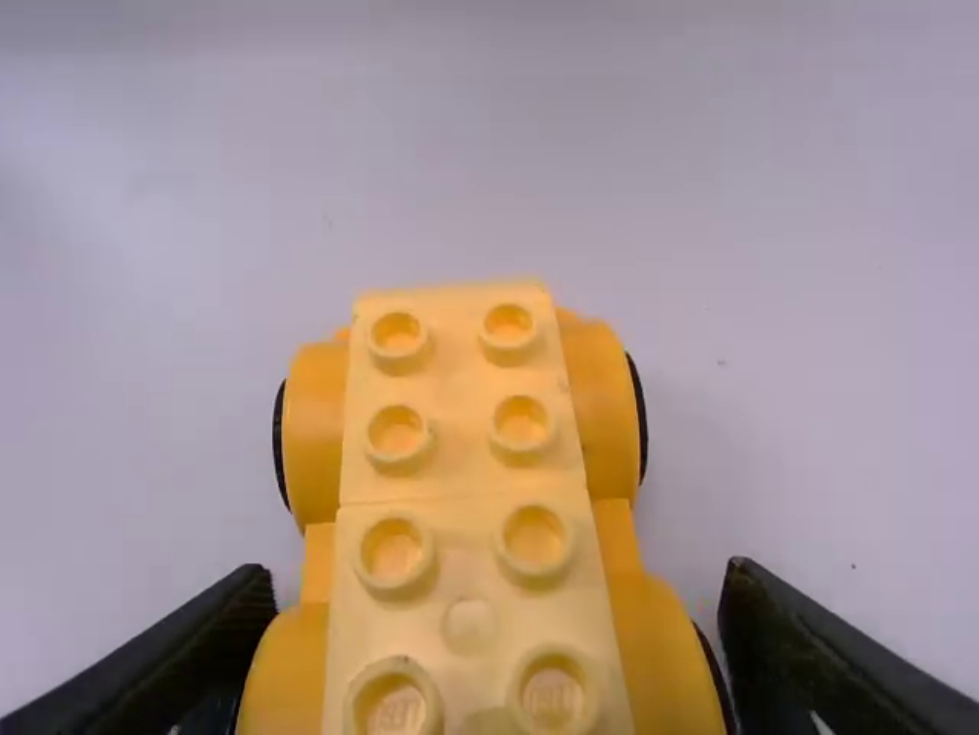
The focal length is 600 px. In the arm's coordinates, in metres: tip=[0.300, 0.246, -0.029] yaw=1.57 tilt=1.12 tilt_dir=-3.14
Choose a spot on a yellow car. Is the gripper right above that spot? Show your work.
Yellow car: at (461, 461)
Where the gripper would land: (495, 594)
Gap right in the picture ≈ -0.004 m
Gap up in the picture ≈ 0.007 m
Picture right, in the arm's axes = (cos(yaw), sin(yaw)) = (cos(1.57), sin(1.57)) = (0.001, 1.000)
Picture up, in the arm's axes = (-sin(yaw), cos(yaw)) = (-1.000, 0.001)
Move = gap right × picture right + gap up × picture up = -0.004 × (0.001, 1.000) + 0.007 × (-1.000, 0.001) = (-0.007, -0.004) m
Target = tip + move = (0.300, 0.246) + (-0.007, -0.004) = (0.293, 0.242) m
Length of the move = √((-0.007)² + (-0.004)²) = 0.008 m
Lined up (within 0.02 m)? 0.008 < 0.02, so yes
